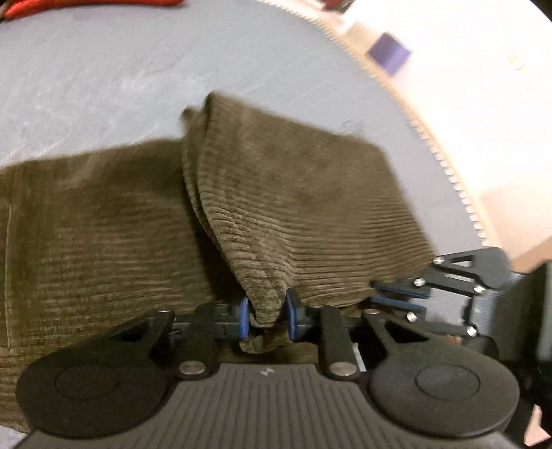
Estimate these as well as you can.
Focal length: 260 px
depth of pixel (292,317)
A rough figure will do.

The distance between the lens and pixel (292,317) is 10 centimeters.

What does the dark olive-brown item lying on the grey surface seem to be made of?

Woven or knitted fabric

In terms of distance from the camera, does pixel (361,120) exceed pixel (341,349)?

yep

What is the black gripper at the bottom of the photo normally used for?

It is used for grasping and moving objects.

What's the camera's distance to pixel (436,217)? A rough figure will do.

From the viewpoint of this photo, pixel (436,217) is 51 centimeters away.

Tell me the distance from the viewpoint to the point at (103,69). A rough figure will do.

The camera sees the point at (103,69) at a depth of 27 centimeters.

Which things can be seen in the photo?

A dark olive-brown cloth item, a grey surface, black robot grippers with blue parts, a small purple object and part of something red are in view.

